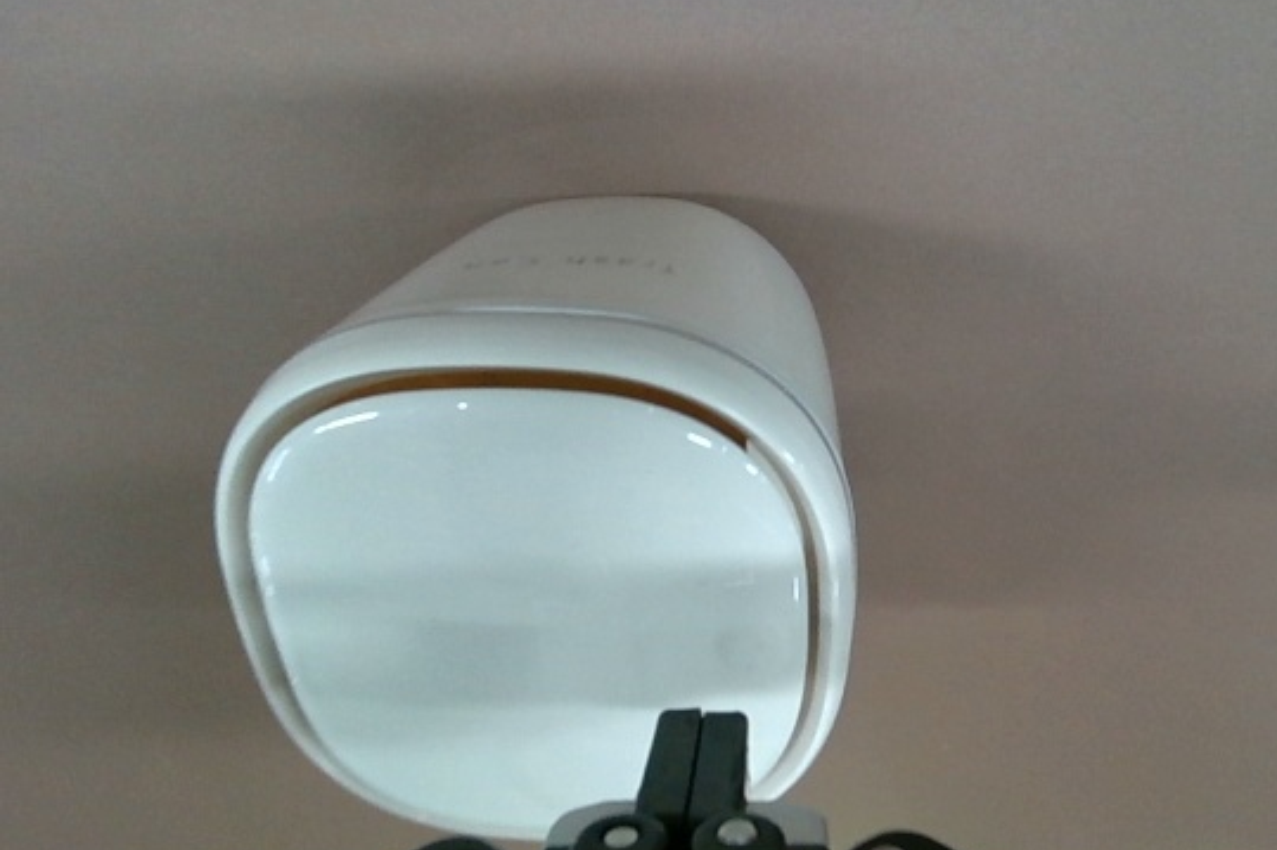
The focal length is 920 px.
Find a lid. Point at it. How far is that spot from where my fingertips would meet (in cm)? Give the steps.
Where the fingertips would meet: pixel (711, 741), depth ≈ 15.5 cm
Lid: pixel (508, 574), depth ≈ 18.3 cm
Forward = object depth - fingertip depth = 18.3 - 15.5 = 2.8 cm
Right of the fingertips ≈ -4.3 cm
Down from the fingertips ≈ -2.4 cm
Straight-line distance = √(forward² + right² + down²) = √(2.8² + (-4.3)² + (-2.4)²) = 5.7 cm
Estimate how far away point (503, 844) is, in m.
0.355
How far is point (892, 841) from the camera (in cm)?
10.7
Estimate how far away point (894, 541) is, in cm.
34.0
